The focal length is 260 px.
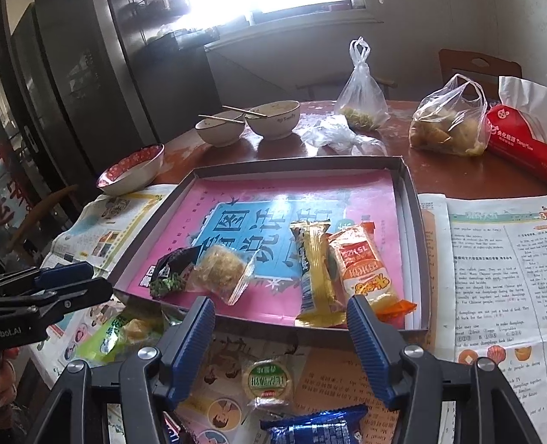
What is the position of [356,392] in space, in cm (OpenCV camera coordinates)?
(5.8, 12.0, 15.0)

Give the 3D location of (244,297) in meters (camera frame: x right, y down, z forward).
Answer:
(-0.026, 0.067, 0.226)

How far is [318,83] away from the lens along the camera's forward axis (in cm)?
116.8

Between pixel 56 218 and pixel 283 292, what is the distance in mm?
1897

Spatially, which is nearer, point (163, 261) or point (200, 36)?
point (163, 261)

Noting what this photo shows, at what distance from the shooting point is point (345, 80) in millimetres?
1118

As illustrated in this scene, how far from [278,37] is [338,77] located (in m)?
0.36

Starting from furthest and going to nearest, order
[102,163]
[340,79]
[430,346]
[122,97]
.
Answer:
[340,79] → [102,163] → [122,97] → [430,346]

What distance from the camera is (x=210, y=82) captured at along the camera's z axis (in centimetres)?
124.9

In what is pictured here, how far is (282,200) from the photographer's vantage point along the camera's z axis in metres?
0.32

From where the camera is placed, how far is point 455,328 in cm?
16.0

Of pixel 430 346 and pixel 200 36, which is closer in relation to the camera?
pixel 430 346

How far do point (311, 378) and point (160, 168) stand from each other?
1.603 feet

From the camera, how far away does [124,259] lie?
0.27 m

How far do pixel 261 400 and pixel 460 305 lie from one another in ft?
0.58

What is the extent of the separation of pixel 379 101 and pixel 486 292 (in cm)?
38.3

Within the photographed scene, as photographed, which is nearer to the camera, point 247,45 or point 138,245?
point 138,245

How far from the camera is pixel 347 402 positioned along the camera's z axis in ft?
0.48

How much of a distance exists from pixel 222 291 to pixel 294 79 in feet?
4.20

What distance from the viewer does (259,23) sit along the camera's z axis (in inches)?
42.95

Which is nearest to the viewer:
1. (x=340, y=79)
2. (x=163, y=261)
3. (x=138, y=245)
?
(x=163, y=261)

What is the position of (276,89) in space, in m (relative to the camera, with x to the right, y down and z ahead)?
(0.011, -0.698, 1.263)

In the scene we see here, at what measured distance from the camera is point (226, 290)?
0.21 metres
